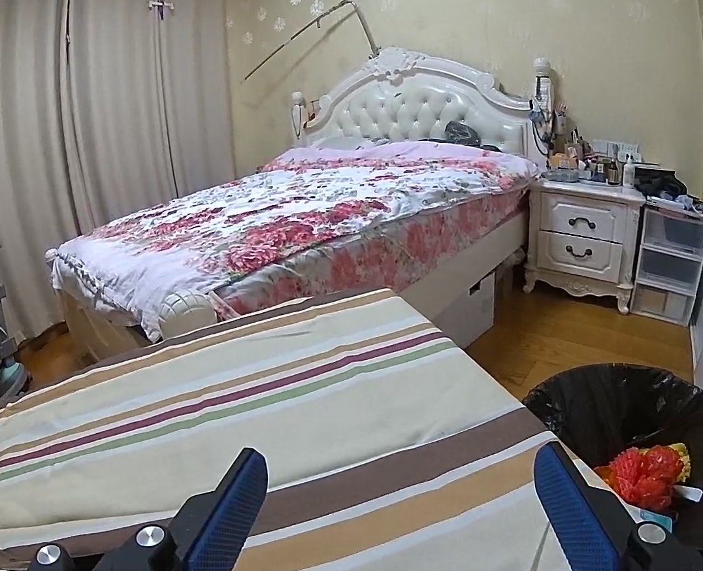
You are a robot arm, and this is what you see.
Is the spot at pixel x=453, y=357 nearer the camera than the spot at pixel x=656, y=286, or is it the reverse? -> the spot at pixel x=453, y=357
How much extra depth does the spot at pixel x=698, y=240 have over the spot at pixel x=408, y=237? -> 21.5cm
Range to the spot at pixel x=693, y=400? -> 31.9cm
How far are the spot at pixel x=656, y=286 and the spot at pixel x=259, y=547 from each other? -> 188.4cm
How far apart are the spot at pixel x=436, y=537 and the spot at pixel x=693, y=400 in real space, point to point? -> 37.3cm
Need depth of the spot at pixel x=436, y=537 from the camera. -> 17.9cm
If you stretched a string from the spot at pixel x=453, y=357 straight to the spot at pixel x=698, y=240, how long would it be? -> 168.2cm
